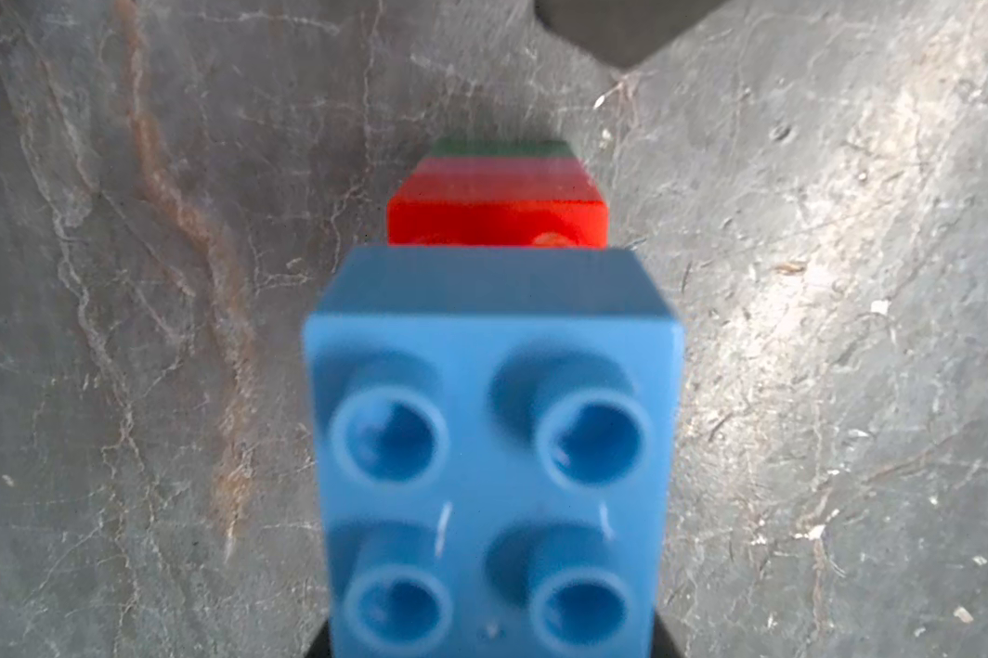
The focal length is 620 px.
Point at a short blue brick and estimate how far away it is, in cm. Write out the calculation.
Location: (491, 363)
Endpoints: (327, 549), (660, 549)
Size in pixels = 660 - 327 = 333 px
True size ≈ 3.3 cm
Distance from the camera = focal length × true size / size in pixels = 620 × 3.3 / 333 = 6.1 cm
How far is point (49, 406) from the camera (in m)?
0.171
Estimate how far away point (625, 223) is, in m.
0.148
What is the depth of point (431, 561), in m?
0.060
